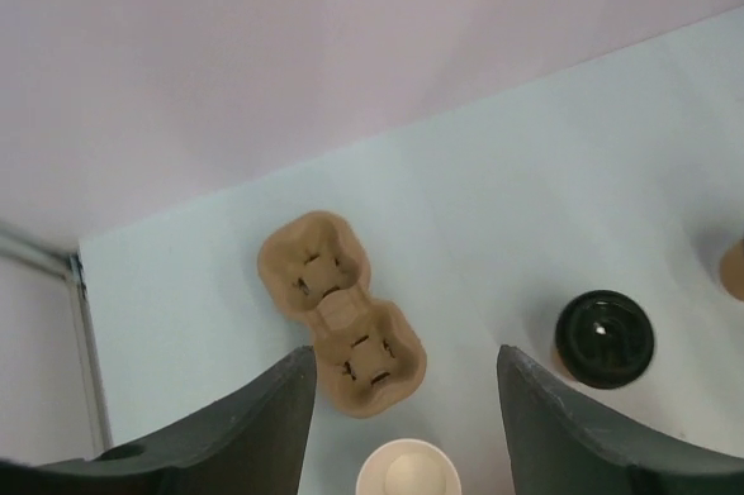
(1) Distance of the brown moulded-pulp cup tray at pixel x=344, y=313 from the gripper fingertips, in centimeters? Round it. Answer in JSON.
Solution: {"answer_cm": 35}
